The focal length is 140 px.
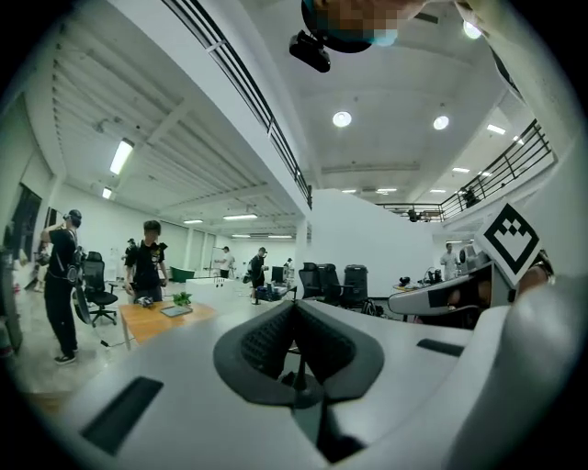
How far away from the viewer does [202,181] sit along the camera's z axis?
237.4 cm

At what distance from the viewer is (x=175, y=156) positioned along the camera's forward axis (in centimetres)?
166.4

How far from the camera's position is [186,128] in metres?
1.219

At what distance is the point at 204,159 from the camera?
5.910 ft

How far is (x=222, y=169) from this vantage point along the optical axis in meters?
2.059

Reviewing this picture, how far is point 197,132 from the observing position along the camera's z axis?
131.5 centimetres

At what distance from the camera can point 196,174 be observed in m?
2.169

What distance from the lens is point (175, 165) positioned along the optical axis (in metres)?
1.871
